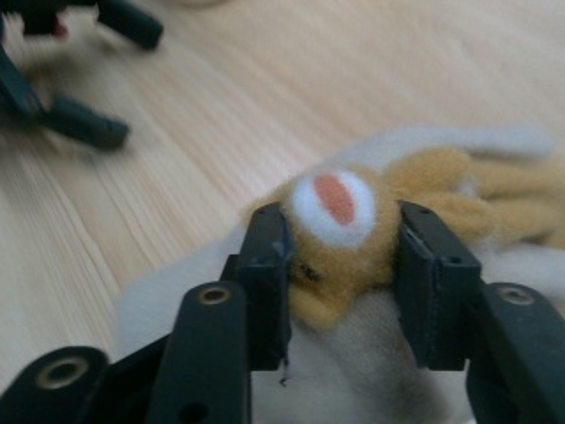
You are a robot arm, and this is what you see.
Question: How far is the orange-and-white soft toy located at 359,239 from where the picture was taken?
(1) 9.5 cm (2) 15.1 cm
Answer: 1

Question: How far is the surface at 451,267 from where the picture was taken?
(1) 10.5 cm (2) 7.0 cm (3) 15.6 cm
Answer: 2

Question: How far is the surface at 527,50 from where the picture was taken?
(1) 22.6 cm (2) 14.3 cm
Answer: 1

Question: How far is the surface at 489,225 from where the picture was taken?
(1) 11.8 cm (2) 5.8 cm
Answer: 1

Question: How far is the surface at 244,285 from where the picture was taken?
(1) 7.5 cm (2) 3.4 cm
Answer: 1

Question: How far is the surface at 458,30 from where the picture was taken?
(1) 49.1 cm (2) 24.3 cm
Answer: 2

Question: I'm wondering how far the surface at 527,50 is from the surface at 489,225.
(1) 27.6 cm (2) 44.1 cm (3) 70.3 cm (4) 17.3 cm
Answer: 4

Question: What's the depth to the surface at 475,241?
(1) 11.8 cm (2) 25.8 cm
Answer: 1

